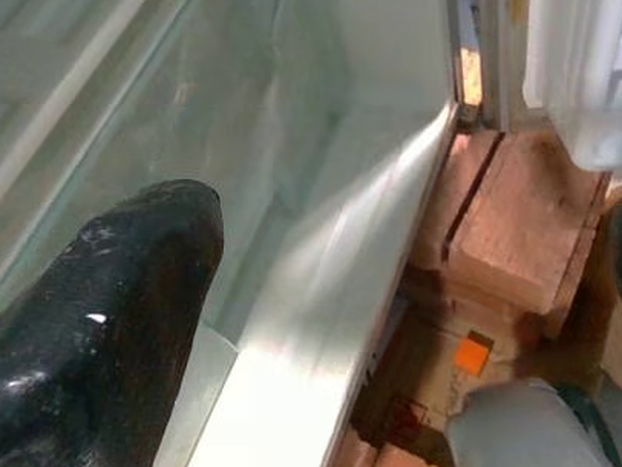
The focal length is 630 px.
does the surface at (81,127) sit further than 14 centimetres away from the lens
yep
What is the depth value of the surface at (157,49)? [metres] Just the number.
0.277
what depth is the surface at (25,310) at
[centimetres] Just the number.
6.7
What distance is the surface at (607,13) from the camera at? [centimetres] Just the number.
28.1
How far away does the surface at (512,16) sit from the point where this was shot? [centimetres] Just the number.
39.1
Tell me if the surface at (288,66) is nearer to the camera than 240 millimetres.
nope
